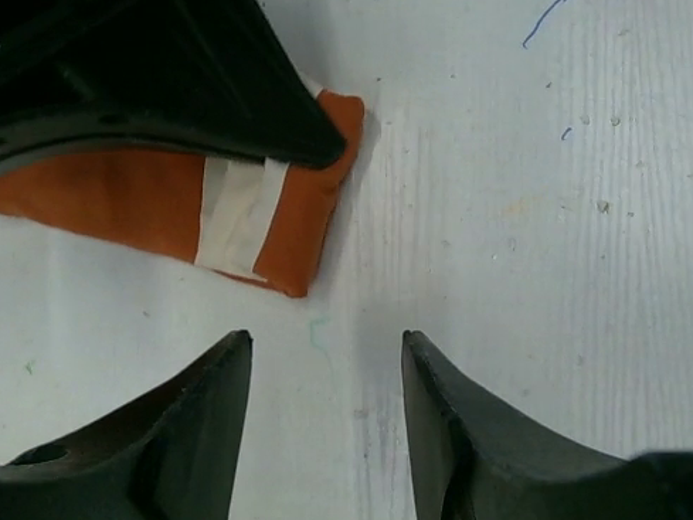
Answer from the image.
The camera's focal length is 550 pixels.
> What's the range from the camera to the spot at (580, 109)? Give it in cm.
approximately 20.4 cm
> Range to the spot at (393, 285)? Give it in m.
approximately 0.223 m
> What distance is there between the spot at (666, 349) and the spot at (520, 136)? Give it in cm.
approximately 9.5 cm
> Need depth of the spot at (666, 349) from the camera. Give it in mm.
approximately 197 mm
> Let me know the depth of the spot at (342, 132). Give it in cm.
approximately 21.3 cm
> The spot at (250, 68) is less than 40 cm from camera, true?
yes
